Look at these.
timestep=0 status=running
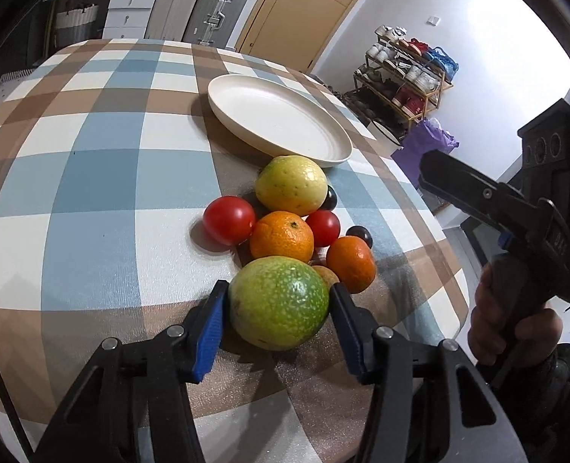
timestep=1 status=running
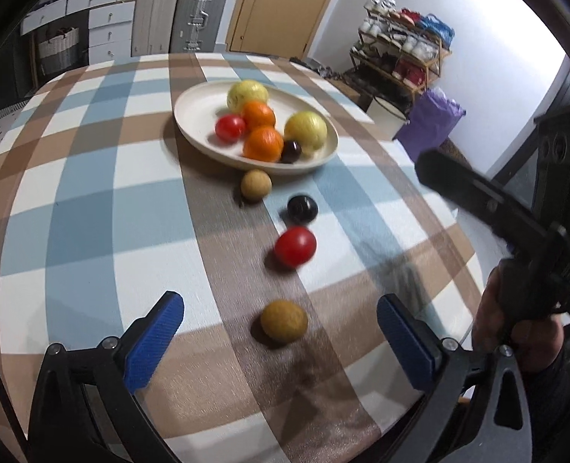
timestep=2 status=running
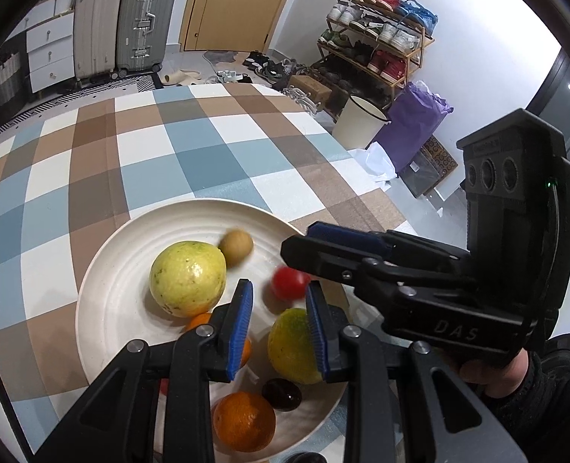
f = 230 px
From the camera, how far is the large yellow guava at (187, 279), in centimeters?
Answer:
Estimated at 13.2cm.
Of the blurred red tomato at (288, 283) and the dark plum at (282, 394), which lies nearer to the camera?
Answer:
Going with the dark plum.
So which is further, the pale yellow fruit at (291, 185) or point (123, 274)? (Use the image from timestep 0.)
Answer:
That would be the pale yellow fruit at (291, 185).
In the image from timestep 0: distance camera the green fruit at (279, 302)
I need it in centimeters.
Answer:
Its depth is about 9.6cm.
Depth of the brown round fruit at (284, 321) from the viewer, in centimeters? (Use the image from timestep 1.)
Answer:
Its depth is about 14.3cm.
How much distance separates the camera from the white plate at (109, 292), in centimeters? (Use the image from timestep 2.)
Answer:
Depth: 14.1cm.
